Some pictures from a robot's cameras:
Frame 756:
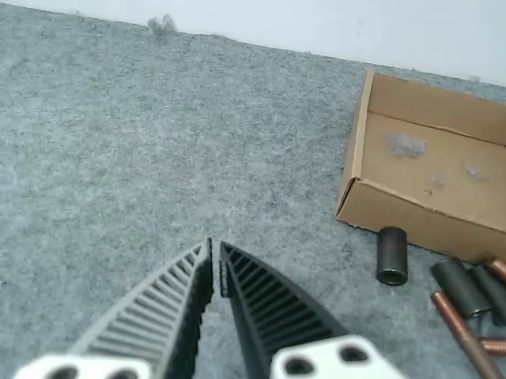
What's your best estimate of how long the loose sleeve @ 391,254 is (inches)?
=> 1.4 inches
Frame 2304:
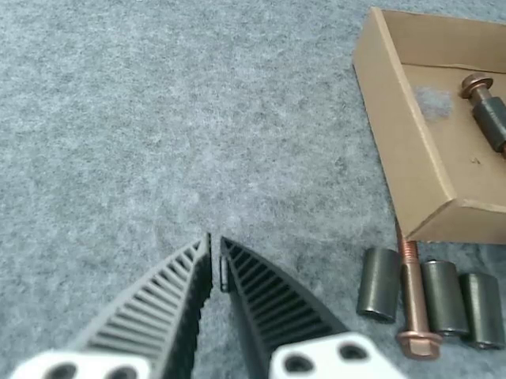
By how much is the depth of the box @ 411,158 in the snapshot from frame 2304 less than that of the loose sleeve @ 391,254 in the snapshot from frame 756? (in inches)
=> 1.4 inches
